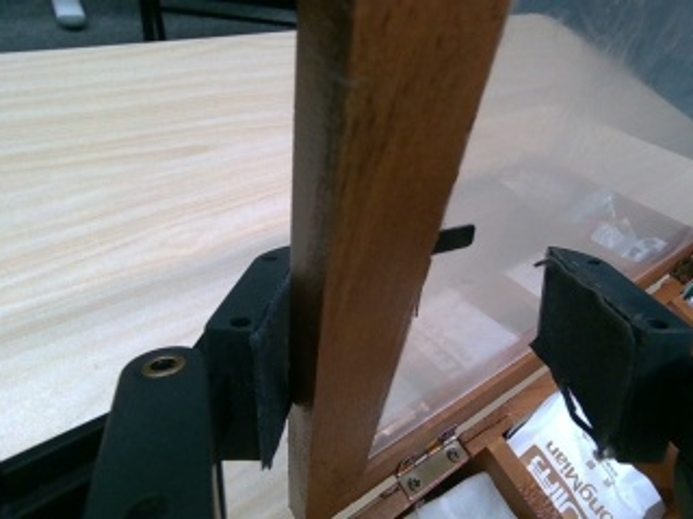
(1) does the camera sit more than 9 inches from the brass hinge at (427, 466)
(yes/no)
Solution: no
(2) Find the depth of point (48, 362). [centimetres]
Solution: 19.3 centimetres
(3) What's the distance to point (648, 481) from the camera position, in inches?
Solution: 6.4 inches
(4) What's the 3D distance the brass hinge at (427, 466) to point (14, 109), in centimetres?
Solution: 28.5 centimetres
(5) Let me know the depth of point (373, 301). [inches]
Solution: 2.6 inches
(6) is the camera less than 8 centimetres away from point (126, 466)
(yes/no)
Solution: yes
